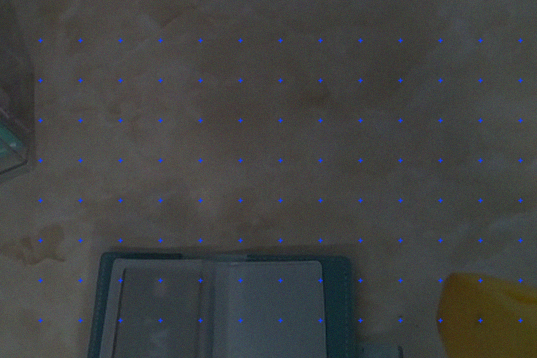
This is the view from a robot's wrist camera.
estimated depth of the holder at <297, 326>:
24.4 centimetres
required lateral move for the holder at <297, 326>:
Right
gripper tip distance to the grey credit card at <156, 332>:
20.1 centimetres
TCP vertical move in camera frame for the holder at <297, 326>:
Down
